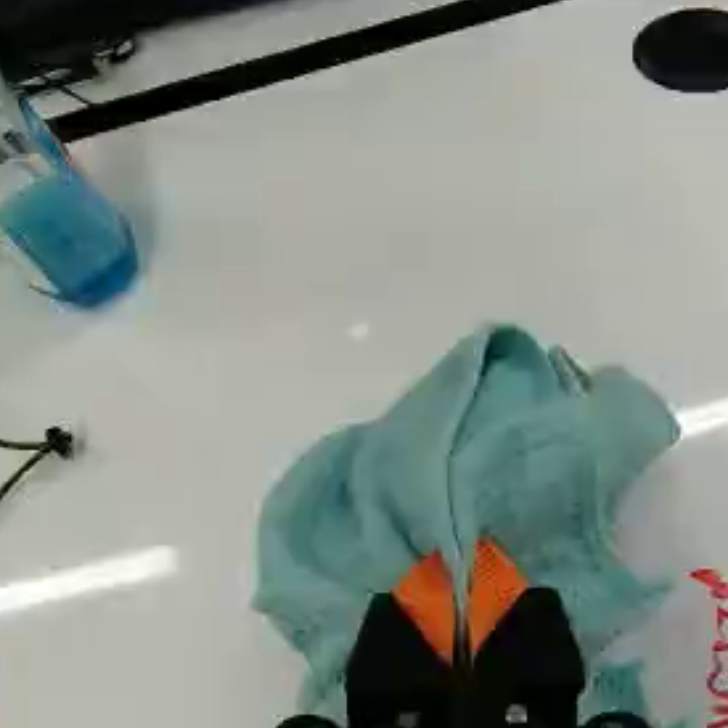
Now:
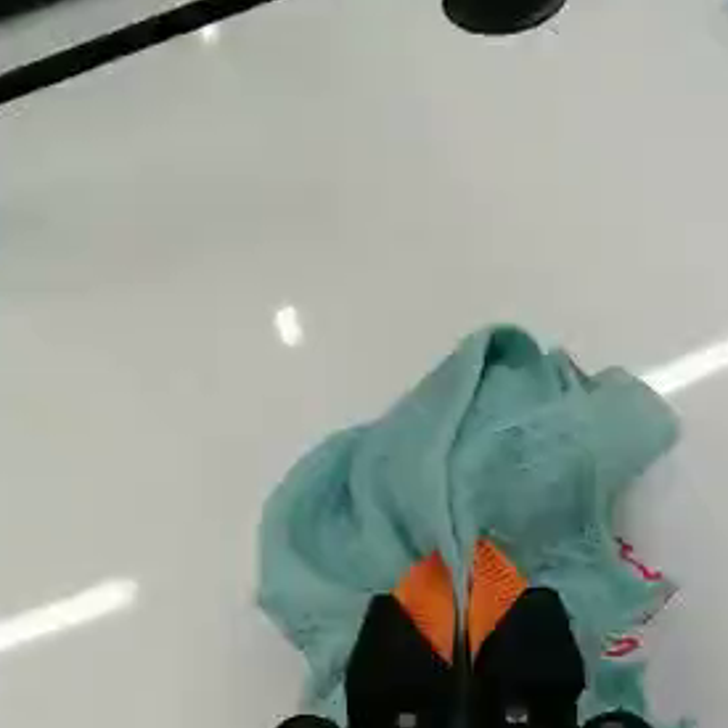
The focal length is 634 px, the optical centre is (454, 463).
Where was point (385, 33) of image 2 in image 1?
[570, 74]
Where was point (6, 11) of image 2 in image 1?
[184, 15]
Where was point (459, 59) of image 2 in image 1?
[645, 110]
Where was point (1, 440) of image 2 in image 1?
[170, 464]
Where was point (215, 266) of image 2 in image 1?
[391, 306]
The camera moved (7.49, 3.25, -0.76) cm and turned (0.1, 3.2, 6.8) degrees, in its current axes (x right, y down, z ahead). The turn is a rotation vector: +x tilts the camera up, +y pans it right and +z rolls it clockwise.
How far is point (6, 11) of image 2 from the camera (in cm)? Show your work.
In image 1: (184, 15)
Lens distortion: too large to triangulate
Depth by eye ≈ 50.6 cm
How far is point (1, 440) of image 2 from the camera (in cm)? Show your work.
In image 1: (170, 464)
Lens distortion: small
Without the rotation = (170, 464) rotated by (-0.1, -3.2, -6.8) degrees = (129, 502)
Disparity in x = 129 − 1 = 128 px
Pixels from centre = 129 − 454 = -325 px
Depth = (focal length × move right − pixels from centre × move ahead) / disparity = (634 × 7.49 − (-325) × (-0.76)) / 128 = (4748.66 − 247) / 128 = 4501.66 / 128 = 35.2 cm
